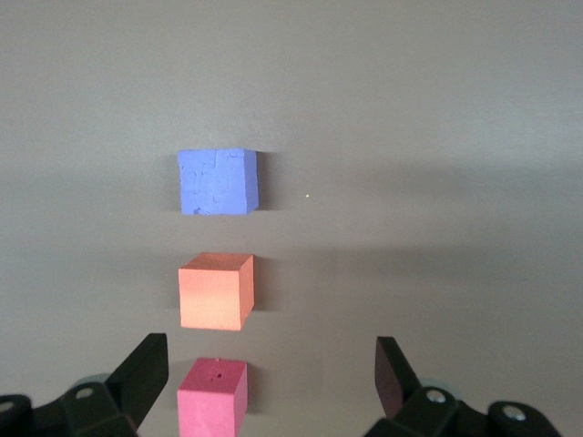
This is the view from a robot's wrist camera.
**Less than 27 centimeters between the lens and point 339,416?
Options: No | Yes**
No

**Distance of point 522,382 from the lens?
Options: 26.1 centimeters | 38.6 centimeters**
38.6 centimeters

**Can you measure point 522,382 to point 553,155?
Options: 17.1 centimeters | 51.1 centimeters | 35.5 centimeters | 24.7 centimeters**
24.7 centimeters

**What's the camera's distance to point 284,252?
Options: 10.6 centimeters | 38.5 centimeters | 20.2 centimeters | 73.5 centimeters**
38.5 centimeters

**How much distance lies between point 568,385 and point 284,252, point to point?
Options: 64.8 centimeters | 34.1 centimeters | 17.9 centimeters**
34.1 centimeters

